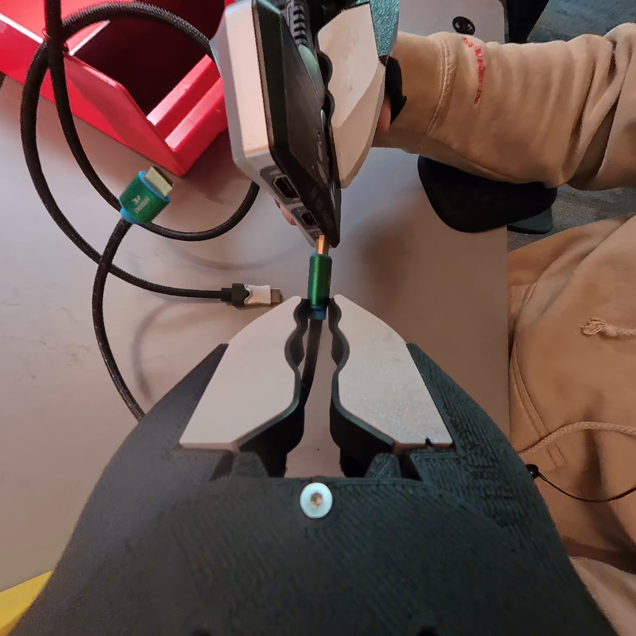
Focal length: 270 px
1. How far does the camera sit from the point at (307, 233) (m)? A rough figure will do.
0.13 metres
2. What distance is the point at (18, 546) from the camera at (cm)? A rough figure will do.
21 centimetres
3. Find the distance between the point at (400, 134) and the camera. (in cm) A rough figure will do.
25 centimetres
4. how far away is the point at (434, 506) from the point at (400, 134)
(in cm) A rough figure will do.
29 centimetres
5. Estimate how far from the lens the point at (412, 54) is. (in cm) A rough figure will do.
21 centimetres
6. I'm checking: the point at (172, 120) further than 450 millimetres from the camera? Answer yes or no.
no
